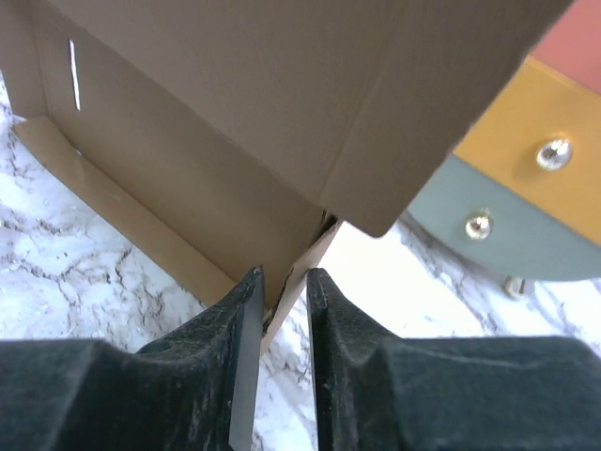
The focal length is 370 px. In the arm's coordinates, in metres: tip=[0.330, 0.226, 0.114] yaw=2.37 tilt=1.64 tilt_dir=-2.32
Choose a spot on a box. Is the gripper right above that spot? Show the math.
Box: at (226, 129)
Going straight down, the gripper lands at: (285, 272)
Error right in the image ≈ -0.036 m
Error up in the image ≈ 0.028 m
Image right, in the arm's axes = (cos(yaw), sin(yaw)) = (cos(2.37), sin(2.37)) = (-0.717, 0.697)
Image up, in the arm's axes = (-sin(yaw), cos(yaw)) = (-0.697, -0.717)
Move = error right × image right + error up × image up = -0.036 × (-0.717, 0.697) + 0.028 × (-0.697, -0.717) = (0.006, -0.045) m
Goal = tip + move = (0.330, 0.226) + (0.006, -0.045) = (0.336, 0.181) m
Distance to move = √(0.006² + (-0.045)²) = 0.045 m
Lined up (within 0.02 m)? 0.045 ≥ 0.02, so no
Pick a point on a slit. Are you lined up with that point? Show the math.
Slit: at (71, 46)
Going straight down, the gripper lands at: (285, 272)
Error right in the image ≈ -0.132 m
Error up in the image ≈ 0.139 m
Image right, in the arm's axes = (cos(yaw), sin(yaw)) = (cos(2.37), sin(2.37)) = (-0.717, 0.697)
Image up, in the arm's axes = (-sin(yaw), cos(yaw)) = (-0.697, -0.717)
Move = error right × image right + error up × image up = -0.132 × (-0.717, 0.697) + 0.139 × (-0.697, -0.717) = (-0.002, -0.192) m
Goal = tip + move = (0.330, 0.226) + (-0.002, -0.192) = (0.328, 0.034) m
Distance to move = √((-0.002)² + (-0.192)²) = 0.192 m
Lined up (within 0.02 m)? 0.192 ≥ 0.02, so no
